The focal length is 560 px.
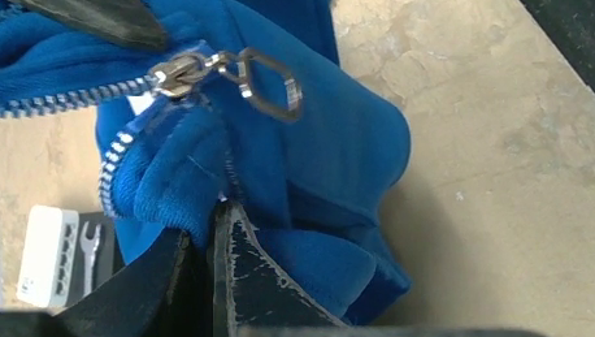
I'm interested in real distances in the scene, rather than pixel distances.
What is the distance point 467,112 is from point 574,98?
64 mm

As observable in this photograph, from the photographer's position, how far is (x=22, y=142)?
0.77 m

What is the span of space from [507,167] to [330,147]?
19.8cm

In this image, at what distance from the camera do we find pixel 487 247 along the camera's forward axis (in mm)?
363

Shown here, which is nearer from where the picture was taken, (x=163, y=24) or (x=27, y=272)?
(x=163, y=24)

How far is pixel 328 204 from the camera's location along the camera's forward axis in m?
0.20

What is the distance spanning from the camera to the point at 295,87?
16.6cm

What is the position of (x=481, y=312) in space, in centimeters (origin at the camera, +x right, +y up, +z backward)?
(11.0, -8.7, -36.2)

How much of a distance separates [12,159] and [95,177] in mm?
230

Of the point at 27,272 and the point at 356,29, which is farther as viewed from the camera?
the point at 27,272

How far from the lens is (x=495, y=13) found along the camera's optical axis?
37.9 cm

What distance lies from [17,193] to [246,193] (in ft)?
2.35

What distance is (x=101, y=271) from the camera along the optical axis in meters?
0.56

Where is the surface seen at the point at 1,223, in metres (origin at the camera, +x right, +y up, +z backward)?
(-0.423, -0.079, -0.770)

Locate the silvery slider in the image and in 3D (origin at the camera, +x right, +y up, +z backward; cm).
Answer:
(183, 74), at (-2.8, 2.3, -13.2)

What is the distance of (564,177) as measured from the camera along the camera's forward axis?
0.34 metres

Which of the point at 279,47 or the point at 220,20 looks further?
the point at 279,47

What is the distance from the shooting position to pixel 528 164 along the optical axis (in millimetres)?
355
